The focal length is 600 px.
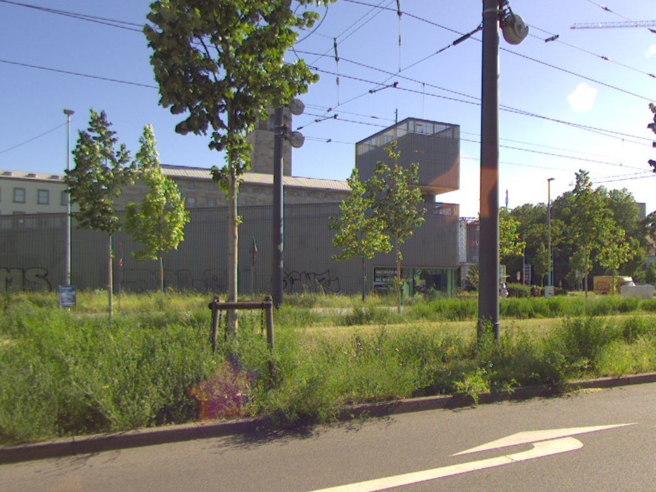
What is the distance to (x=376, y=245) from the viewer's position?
119 feet

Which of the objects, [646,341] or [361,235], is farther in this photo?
[361,235]

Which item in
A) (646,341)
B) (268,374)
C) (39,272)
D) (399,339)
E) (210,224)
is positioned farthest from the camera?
(210,224)

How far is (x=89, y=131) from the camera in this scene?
1702 centimetres

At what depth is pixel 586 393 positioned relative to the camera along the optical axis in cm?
715

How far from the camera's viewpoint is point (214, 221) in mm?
39147

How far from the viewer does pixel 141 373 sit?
5.83 metres

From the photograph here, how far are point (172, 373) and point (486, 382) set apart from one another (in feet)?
12.0

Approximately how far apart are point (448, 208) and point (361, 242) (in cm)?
1134

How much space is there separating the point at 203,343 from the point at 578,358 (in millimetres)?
4770

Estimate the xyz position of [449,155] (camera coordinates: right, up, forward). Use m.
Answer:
(9.55, 6.83, 46.41)

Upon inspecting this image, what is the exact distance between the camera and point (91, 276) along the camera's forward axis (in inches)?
1425

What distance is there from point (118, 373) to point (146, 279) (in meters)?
33.1

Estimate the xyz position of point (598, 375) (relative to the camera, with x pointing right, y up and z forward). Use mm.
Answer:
(3685, -1693, 7789)

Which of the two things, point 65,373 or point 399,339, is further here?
point 399,339

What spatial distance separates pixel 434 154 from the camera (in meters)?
45.9

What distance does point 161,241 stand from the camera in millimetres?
37845

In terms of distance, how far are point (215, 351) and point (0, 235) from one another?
3294cm

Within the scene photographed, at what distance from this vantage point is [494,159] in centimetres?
1038

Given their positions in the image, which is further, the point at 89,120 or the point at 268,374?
the point at 89,120

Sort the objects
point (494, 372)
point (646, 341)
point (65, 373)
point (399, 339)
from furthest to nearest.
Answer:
point (646, 341) → point (399, 339) → point (494, 372) → point (65, 373)

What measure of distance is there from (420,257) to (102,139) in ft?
103

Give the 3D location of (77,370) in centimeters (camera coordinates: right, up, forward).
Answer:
(-229, -110, 561)
